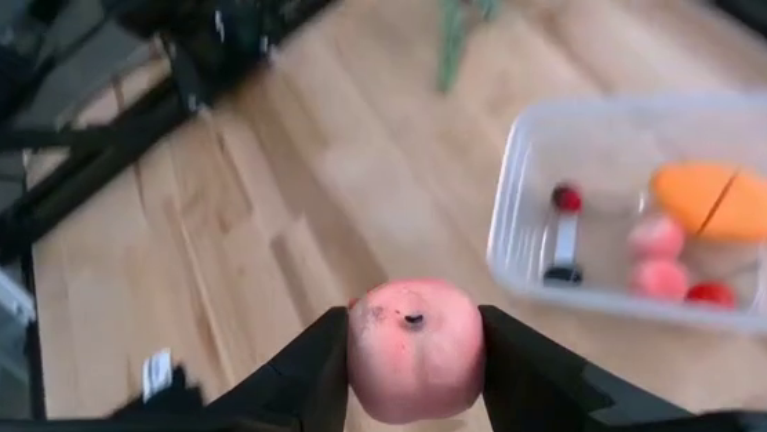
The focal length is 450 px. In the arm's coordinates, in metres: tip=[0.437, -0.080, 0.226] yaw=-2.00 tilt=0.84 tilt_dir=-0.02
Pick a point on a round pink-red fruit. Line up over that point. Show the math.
Round pink-red fruit: at (417, 344)
Where the gripper would land: (419, 326)
Error right in the picture ≈ 0.005 m
Error up in the picture ≈ -0.009 m
Picture right, in the arm's axes = (cos(yaw), sin(yaw)) = (cos(-2.00), sin(-2.00)) = (-0.416, -0.909)
Picture up, in the arm's axes = (-sin(yaw), cos(yaw)) = (0.909, -0.416)
Move = error right × picture right + error up × picture up = 0.005 × (-0.416, -0.909) + (-0.009) × (0.909, -0.416) = (-0.010, -0.001) m
New position = tip + move = (0.437, -0.080) + (-0.010, -0.001) = (0.427, -0.081) m
Distance to move = √((-0.010)² + (-0.001)²) = 0.010 m
Lined up already (within 0.02 m)? 0.010 < 0.02, so yes
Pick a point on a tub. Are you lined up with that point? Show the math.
Tub: at (643, 207)
Where the gripper would land: (419, 326)
Error right in the picture ≈ 0.092 m
Error up in the picture ≈ 0.123 m
Picture right, in the arm's axes = (cos(yaw), sin(yaw)) = (cos(-2.00), sin(-2.00)) = (-0.416, -0.909)
Picture up, in the arm's axes = (-sin(yaw), cos(yaw)) = (0.909, -0.416)
Move = error right × picture right + error up × picture up = 0.092 × (-0.416, -0.909) + 0.123 × (0.909, -0.416) = (0.074, -0.135) m
New position = tip + move = (0.437, -0.080) + (0.074, -0.135) = (0.511, -0.215) m
Distance to move = √(0.074² + (-0.135)²) = 0.154 m
Lined up (within 0.02 m)? 0.154 ≥ 0.02, so no
